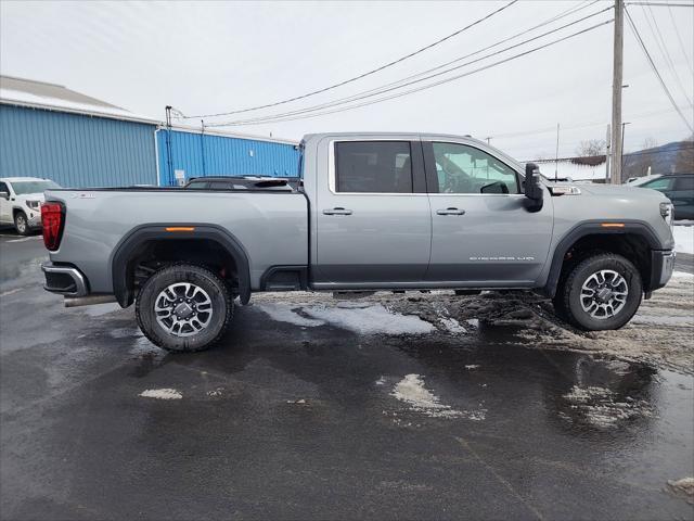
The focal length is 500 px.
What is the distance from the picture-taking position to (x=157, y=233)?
444cm

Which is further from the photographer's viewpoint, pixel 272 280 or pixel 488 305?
pixel 488 305

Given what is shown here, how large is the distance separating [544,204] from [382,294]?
114 inches

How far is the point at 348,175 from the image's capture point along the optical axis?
4750 millimetres

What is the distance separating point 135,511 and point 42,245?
12.6m

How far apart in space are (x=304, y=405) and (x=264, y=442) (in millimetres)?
566

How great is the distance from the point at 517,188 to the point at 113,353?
13.9ft

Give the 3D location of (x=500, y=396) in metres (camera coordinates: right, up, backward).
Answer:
(1.16, -1.03, -3.76)

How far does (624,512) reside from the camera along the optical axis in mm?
2400

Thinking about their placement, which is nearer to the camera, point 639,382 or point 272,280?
point 639,382

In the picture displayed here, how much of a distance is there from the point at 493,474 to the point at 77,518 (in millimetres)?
2127

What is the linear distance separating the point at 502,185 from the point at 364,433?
2.87 meters

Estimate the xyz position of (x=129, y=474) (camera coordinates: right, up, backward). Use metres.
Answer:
(-1.20, -1.18, -2.73)

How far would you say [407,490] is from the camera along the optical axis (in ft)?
8.50

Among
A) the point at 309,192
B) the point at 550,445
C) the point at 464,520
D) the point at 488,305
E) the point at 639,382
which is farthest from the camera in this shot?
the point at 488,305

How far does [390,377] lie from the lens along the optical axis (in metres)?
4.12

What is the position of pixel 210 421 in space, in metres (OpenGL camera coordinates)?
(-0.92, -1.09, -3.37)

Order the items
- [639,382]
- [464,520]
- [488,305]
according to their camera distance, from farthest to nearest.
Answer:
[488,305] > [639,382] > [464,520]

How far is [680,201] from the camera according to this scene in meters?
16.5

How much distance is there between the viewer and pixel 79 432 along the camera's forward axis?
3.21m

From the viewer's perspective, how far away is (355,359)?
455 centimetres

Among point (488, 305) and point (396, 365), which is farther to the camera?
point (488, 305)

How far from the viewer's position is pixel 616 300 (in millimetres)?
5035
